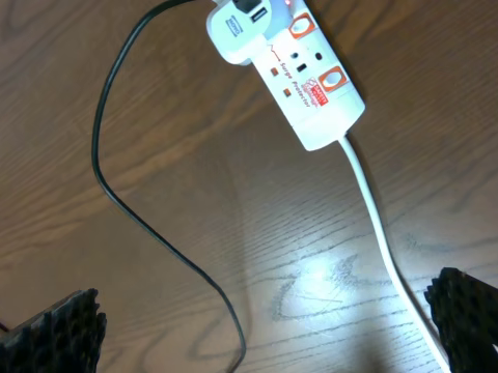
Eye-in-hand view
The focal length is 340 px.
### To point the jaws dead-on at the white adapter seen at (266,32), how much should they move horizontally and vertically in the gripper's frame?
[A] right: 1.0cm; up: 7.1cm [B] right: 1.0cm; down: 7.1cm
[A] right: 1.0cm; up: 7.1cm

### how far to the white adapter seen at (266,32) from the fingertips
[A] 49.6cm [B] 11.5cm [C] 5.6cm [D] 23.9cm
[D] 23.9cm

